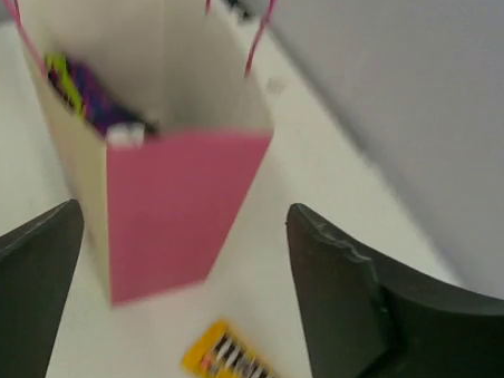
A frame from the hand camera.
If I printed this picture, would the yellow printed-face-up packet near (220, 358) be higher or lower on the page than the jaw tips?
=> lower
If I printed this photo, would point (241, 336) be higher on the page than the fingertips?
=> no
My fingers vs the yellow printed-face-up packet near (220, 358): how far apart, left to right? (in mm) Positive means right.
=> 24
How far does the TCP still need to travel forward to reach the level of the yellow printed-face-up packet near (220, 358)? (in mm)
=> 42
